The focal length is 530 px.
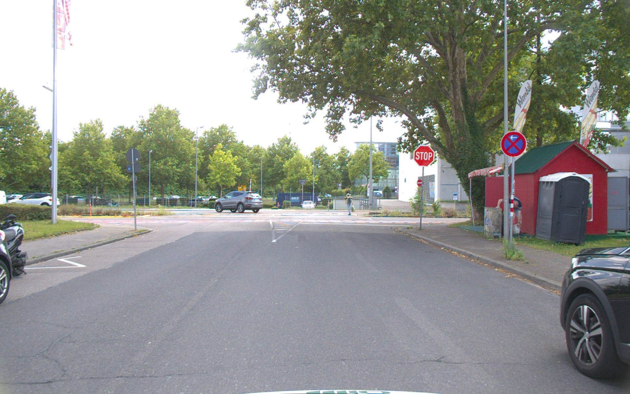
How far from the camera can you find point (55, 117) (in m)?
21.5

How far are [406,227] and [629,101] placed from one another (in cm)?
1204

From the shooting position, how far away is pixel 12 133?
73.5 metres

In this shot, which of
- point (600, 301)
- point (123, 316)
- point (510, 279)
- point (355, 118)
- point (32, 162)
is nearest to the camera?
point (600, 301)

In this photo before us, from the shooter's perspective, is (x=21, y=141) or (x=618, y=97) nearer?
(x=618, y=97)

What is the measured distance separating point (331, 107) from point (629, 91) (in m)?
14.5

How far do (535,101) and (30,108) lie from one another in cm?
7271

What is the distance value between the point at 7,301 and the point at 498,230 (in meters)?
14.4

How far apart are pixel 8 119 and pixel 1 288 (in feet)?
247

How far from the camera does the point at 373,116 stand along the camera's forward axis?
90.5ft

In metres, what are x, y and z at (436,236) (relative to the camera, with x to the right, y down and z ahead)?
(4.20, 1.46, 19.11)

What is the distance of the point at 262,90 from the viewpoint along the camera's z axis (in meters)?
27.7

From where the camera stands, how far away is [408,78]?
34030 millimetres

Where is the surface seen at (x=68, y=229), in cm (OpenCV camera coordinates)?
(-926, 125, 1949)

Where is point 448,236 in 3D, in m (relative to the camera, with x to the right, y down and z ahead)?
(4.54, 1.45, 18.84)

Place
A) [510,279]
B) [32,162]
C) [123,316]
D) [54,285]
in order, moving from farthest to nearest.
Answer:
1. [32,162]
2. [510,279]
3. [54,285]
4. [123,316]

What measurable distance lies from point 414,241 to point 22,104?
75.6 metres

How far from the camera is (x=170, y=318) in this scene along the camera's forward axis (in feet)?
21.1

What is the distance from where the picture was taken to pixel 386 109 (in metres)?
28.7

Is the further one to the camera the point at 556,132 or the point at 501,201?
the point at 556,132

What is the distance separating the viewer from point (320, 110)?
2607 cm

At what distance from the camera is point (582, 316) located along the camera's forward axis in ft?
15.9

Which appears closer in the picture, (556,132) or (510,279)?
(510,279)
